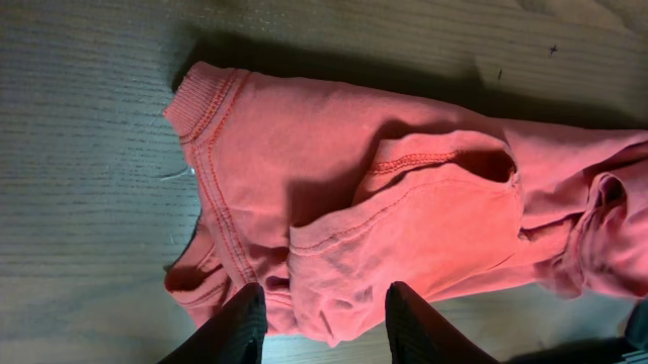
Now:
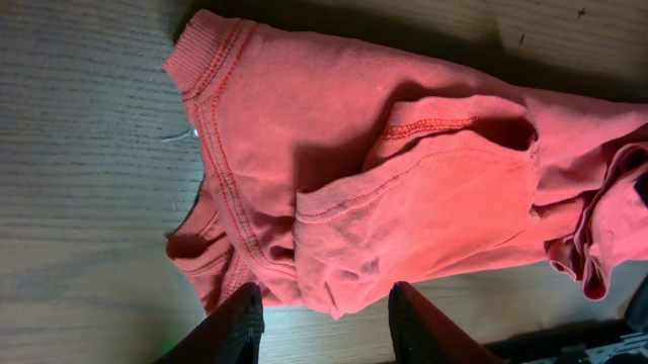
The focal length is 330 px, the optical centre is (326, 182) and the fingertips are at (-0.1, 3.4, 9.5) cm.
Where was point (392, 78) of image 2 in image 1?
[377, 117]
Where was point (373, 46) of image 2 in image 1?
[358, 88]
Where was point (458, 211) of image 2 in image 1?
[447, 238]
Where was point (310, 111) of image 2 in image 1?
[301, 150]
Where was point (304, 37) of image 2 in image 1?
[293, 83]
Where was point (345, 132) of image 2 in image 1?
[335, 168]
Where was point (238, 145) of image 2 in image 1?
[233, 182]
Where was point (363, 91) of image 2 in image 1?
[351, 130]
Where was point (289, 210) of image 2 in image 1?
[283, 241]
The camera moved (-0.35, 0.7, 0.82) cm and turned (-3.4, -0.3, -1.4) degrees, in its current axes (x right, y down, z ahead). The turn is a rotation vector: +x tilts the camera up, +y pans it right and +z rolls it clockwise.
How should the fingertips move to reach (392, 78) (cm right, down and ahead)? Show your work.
Same point in image 1: (377, 117)
Lens distortion: small
With the camera's turn undone = (377, 117) rotated by (3.4, 0.3, 1.4) degrees = (381, 98)
Disparity in y = 98 − 78 = 20 px
Pixels from centre = 98 − 182 = -84 px
Depth = (focal length × move down − pixels from centre × move ahead) / disparity = (330 × 0.7 − (-84) × 0.82) / 20 = (231 − (-68.88)) / 20 = 299.88 / 20 = 15.0 cm
Right of the camera = (x − centre x) × depth / focal length = (392 − 326) × 15.0 / 330 = 3.0 cm
Down from the camera = (y − centre y) × depth / focal length = (78 − 182) × 15.0 / 330 = -4.7 cm
From the fingertips = (right, down, depth) − fingertips = (3.0, -4.7, 15.0) − (-0.1, 3.4, 9.5) = (3.1, -8.1, 5.5) cm
Between the fingers? no
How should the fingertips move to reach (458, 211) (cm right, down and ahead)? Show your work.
Same point in image 1: (447, 238)
Lens distortion: small
With the camera's turn undone = (447, 238) rotated by (3.4, 0.3, 1.4) degrees = (447, 221)
Disparity in x = 447 − 458 = -11 px
Pixels from centre = 447 − 326 = 121 px
Depth = (focal length × move right − pixels from centre × move ahead) / disparity = (330 × (-0.35) − 121 × 0.82) / (-11) = (-115.5 − 99.22) / (-11) = -214.72 / (-11) = 19.5 cm
Right of the camera = (x − centre x) × depth / focal length = (458 − 326) × 19.5 / 330 = 7.8 cm
Down from the camera = (y − centre y) × depth / focal length = (211 − 182) × 19.5 / 330 = 1.7 cm
From the fingertips = (right, down, depth) − fingertips = (7.8, 1.7, 19.5) − (-0.1, 3.4, 9.5) = (7.9, -1.7, 10.0) cm
Between the fingers? no
